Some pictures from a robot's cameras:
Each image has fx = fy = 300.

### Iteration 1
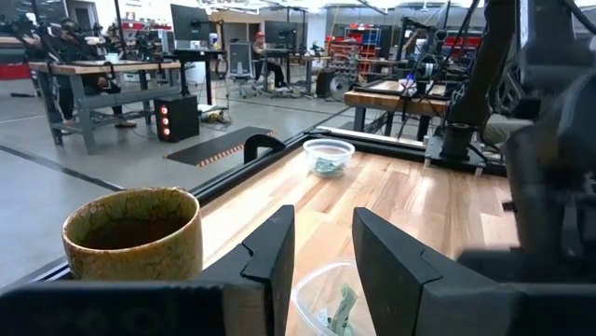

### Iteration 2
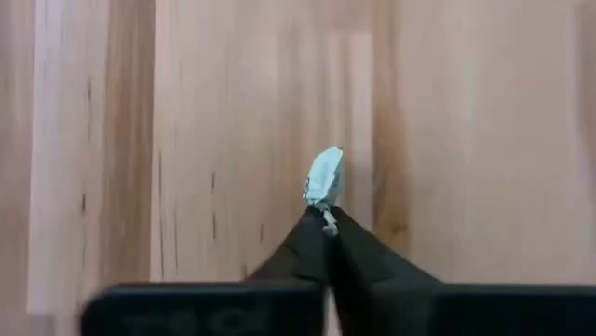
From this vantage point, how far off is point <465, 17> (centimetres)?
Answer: About 13 cm.
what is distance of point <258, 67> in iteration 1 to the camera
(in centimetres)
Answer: Close to 545 cm.
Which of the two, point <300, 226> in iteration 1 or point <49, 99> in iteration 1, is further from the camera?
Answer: Point <49, 99> in iteration 1 is the more distant one.
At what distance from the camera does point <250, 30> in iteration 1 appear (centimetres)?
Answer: 530 cm or so.
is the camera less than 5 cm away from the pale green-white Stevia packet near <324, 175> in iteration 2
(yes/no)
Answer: No.
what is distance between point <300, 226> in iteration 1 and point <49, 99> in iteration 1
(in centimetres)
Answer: Roughly 399 cm.
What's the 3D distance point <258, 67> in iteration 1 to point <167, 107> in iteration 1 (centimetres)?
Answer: 251 cm or so.
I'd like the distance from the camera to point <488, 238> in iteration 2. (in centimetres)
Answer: Looks like 13 cm.
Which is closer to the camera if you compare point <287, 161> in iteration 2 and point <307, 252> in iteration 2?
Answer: Point <307, 252> in iteration 2, by the look of it.
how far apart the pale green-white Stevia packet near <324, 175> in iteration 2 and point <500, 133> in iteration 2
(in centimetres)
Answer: Approximately 8 cm.
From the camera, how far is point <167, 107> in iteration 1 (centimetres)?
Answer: 335 cm, roughly.
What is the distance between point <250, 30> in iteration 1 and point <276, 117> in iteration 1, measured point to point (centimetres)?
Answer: Looks like 210 cm.
